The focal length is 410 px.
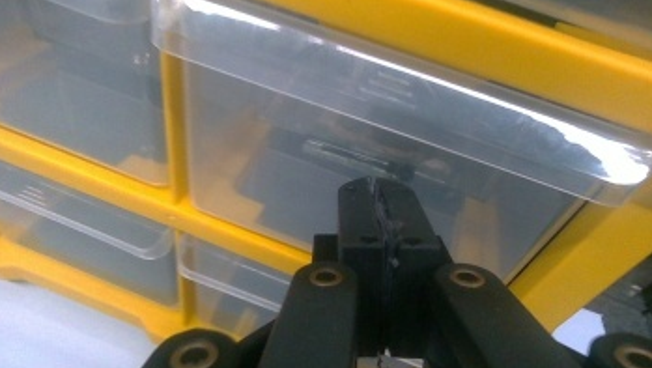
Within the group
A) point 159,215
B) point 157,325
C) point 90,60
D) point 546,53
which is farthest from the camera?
point 157,325

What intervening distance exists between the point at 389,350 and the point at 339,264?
0.90 inches

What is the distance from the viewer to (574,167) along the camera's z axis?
90mm

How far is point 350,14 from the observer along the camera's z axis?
0.291ft

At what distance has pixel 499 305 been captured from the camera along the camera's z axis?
0.212 ft

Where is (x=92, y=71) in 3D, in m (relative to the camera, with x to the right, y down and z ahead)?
(-0.072, -0.035, 0.126)

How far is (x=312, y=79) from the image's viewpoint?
0.312 ft

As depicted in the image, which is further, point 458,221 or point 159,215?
point 159,215

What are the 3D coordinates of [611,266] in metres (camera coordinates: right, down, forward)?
(0.075, 0.022, 0.104)

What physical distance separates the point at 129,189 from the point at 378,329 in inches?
4.46

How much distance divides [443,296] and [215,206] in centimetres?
9.8

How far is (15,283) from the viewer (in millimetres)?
237

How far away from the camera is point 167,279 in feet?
0.637

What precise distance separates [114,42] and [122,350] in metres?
0.177

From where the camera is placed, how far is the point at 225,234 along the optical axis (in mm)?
149

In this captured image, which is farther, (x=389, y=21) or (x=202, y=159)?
(x=202, y=159)

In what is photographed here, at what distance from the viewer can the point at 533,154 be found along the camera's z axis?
90mm
